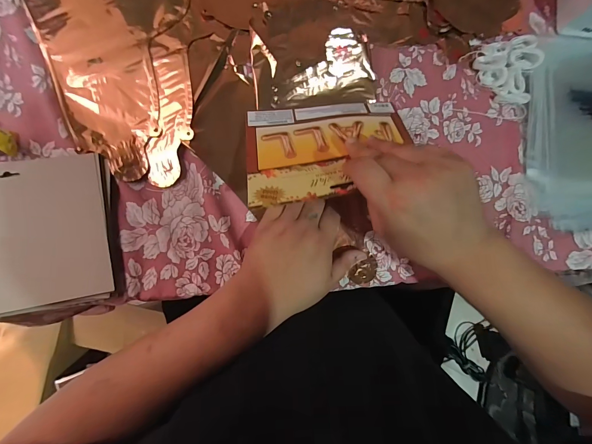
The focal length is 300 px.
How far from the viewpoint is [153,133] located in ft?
1.243

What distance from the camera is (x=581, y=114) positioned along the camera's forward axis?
388 millimetres

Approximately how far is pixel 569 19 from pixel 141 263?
2.089 ft

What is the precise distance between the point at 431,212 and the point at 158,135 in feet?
1.078

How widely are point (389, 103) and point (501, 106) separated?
0.156 m

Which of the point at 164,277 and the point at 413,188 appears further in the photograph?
the point at 164,277

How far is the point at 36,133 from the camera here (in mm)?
379

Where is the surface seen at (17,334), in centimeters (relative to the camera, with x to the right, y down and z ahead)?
(-75.9, 30.9, 83.0)

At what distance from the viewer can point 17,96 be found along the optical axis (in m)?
0.383

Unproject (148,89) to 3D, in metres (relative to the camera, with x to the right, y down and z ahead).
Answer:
(-0.185, -0.165, 0.385)

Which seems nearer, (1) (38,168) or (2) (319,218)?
(2) (319,218)

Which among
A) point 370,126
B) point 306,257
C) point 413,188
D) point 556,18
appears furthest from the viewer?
point 556,18

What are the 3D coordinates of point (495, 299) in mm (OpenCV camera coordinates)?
(182, 71, 266)

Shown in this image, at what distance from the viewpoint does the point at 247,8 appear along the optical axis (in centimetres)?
40.4

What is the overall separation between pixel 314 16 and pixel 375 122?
0.551 feet

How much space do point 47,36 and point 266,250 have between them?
1.268 ft

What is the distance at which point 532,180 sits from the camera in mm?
385

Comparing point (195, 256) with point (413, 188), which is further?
point (195, 256)

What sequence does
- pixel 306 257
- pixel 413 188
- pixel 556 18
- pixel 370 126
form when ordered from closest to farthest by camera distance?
1. pixel 413 188
2. pixel 306 257
3. pixel 370 126
4. pixel 556 18

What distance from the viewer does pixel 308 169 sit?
1.047 feet

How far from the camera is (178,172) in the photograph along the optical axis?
37.9 centimetres

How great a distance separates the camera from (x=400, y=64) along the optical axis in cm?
40.5

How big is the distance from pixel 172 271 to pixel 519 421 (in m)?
0.830
